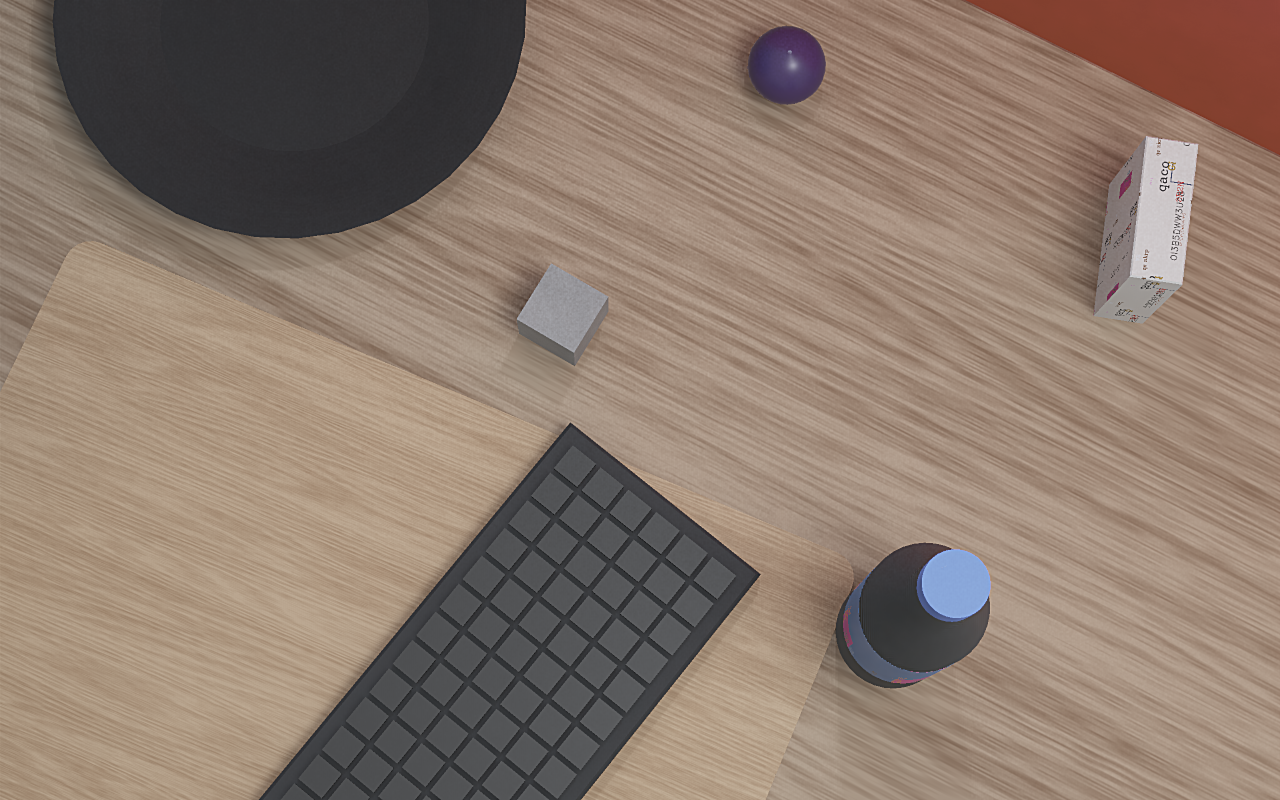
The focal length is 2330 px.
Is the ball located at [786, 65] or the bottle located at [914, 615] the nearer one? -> The bottle.
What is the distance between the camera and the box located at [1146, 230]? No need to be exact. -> Around 1.2 m.
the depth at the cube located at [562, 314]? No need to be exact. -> Around 1.2 m.
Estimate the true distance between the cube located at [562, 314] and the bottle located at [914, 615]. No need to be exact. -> Around 0.3 m.
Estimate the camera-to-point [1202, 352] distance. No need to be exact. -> Around 1.3 m.
